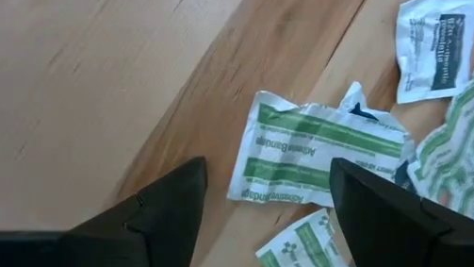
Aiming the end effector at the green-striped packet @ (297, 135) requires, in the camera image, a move up.
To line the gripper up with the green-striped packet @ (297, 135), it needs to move 1 cm right.
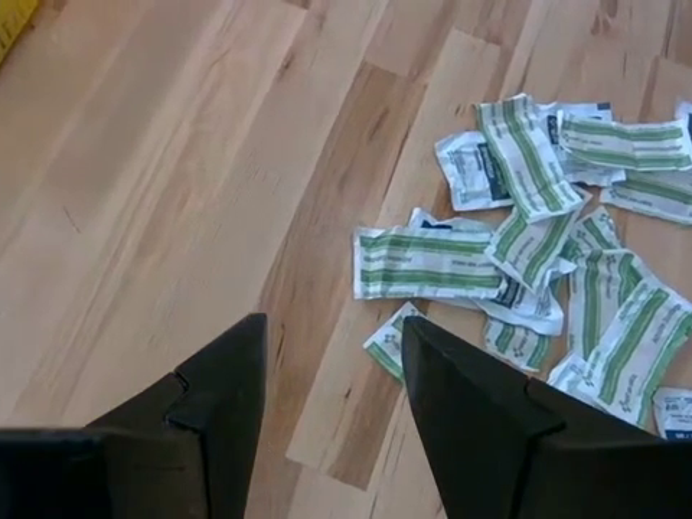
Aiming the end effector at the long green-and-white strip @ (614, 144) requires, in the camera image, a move up.
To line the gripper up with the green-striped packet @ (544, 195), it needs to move 13 cm right.
